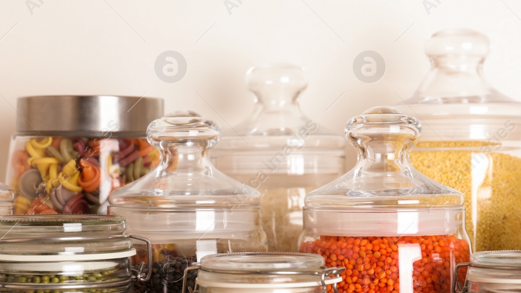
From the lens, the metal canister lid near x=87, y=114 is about 89 cm away.
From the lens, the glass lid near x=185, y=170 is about 83 cm away.
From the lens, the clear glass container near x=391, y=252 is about 77 cm away.
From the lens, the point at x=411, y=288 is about 77 cm away.
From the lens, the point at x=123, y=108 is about 90 cm away.
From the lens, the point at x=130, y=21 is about 101 cm away.
